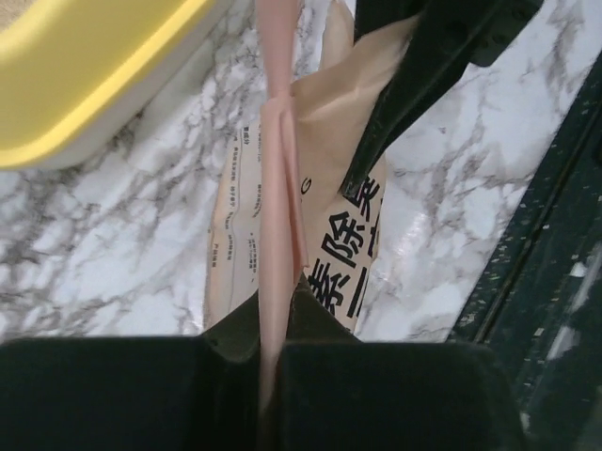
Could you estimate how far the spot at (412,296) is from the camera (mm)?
Roughly 361 mm

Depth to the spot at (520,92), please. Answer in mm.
Roughly 405 mm

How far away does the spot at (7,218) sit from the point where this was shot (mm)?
Roughly 339 mm

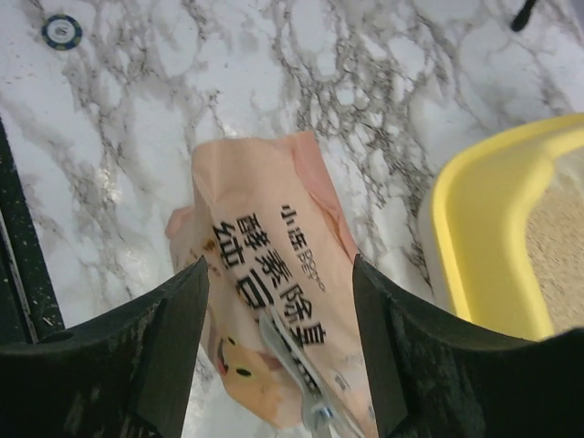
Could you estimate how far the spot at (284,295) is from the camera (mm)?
Roughly 215 mm

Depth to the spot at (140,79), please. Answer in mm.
Roughly 388 mm

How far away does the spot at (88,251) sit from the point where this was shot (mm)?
Roughly 362 mm

